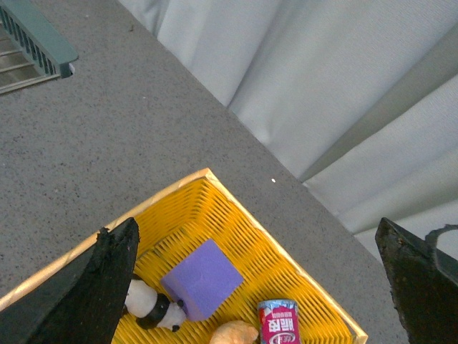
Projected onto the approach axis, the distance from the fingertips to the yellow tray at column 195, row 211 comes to 0.227 m.
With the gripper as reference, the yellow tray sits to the left.
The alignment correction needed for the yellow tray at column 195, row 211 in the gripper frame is 0.055 m to the left and 0.163 m down.
